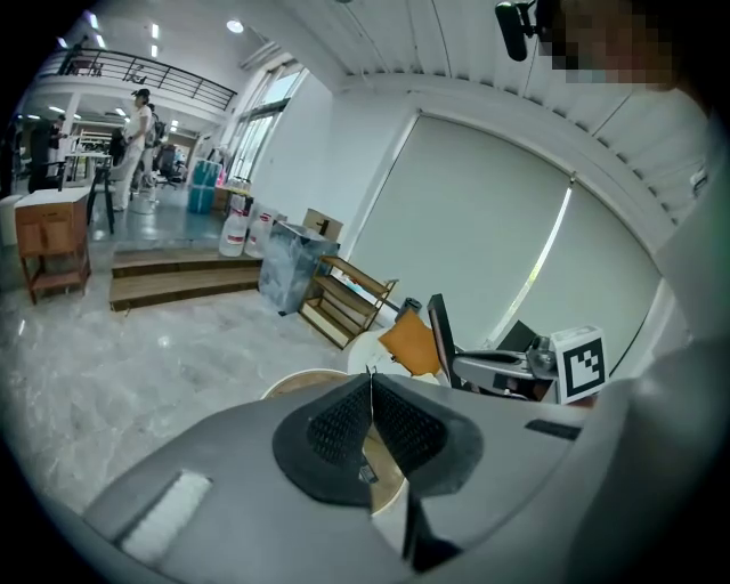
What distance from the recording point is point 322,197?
1.859m

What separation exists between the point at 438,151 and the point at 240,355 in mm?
2534

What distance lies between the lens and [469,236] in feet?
4.717

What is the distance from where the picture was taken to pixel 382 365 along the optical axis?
1.260 m

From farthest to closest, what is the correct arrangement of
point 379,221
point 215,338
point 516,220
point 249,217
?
point 249,217 → point 379,221 → point 516,220 → point 215,338

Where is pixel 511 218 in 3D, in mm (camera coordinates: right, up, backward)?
(1318, 660, -1233)

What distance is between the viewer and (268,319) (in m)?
1.456

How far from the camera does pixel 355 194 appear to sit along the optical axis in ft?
5.485

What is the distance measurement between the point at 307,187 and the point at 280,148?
115.4cm

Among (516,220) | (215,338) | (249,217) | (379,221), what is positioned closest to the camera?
(215,338)

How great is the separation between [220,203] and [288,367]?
3.403 metres

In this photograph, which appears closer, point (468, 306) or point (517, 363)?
point (517, 363)

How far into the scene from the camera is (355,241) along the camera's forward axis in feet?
6.456

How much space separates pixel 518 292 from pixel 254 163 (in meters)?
5.040

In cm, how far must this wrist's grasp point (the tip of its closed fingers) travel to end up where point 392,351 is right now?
134.4

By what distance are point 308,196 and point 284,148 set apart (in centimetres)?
115.3

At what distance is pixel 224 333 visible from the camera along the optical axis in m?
1.076

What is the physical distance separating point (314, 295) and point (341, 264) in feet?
1.672

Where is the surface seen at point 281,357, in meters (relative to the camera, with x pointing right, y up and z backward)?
(-0.655, -0.513, -1.180)

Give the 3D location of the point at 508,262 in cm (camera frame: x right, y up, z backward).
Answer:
(128.9, 25.2, -130.9)

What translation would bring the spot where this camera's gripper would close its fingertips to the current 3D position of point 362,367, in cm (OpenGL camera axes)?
(-4.5, -49.9, -105.0)

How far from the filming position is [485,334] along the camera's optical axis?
1475 mm

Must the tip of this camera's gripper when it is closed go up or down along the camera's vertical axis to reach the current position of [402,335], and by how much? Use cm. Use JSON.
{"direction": "down", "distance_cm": 32.6}

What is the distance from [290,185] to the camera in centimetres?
207.3

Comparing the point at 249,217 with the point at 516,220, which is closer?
the point at 516,220

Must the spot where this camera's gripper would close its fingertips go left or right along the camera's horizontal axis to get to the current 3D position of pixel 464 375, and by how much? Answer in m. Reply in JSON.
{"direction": "right", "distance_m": 0.119}

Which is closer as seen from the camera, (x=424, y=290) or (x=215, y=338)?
(x=215, y=338)
